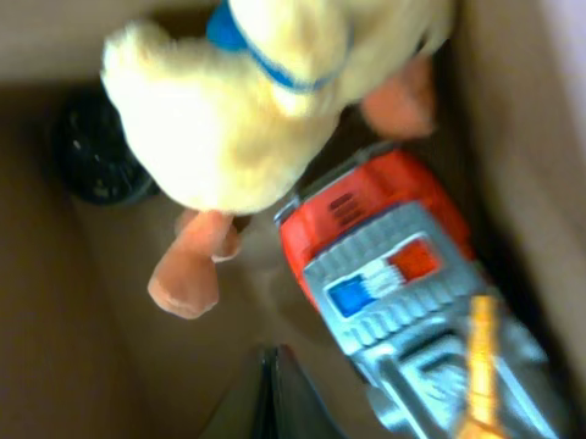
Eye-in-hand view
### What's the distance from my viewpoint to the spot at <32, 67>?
About 13 centimetres.

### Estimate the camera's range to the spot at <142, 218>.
About 19 centimetres.

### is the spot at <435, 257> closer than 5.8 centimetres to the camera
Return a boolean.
False

